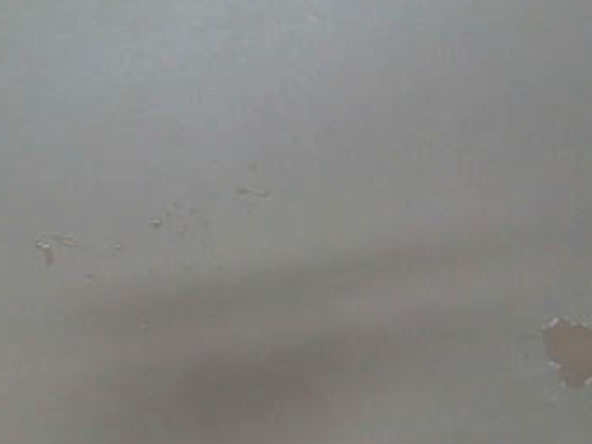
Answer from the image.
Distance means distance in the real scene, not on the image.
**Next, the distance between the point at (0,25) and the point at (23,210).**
About 16.2 cm, straight-line.

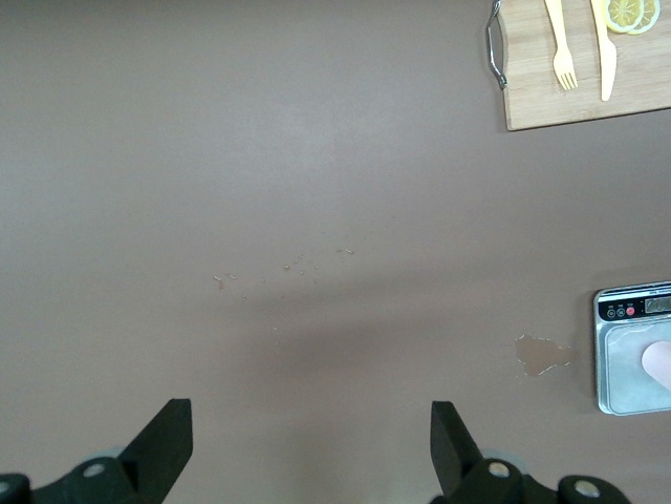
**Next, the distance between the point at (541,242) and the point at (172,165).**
About 56.1 cm, straight-line.

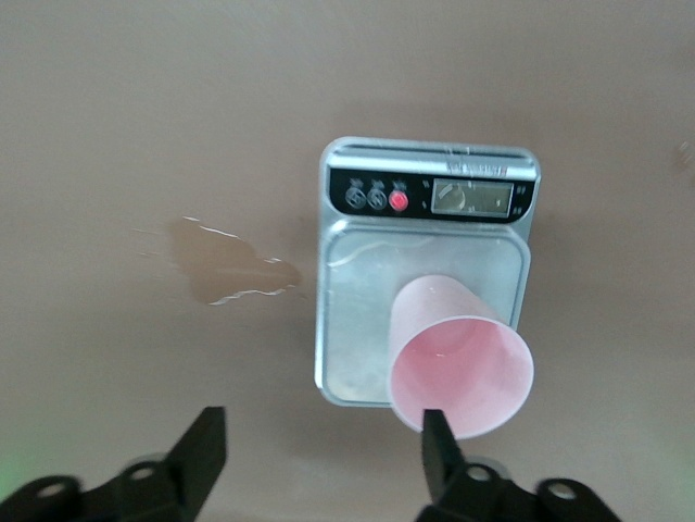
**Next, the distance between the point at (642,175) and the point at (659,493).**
About 32.5 cm, straight-line.

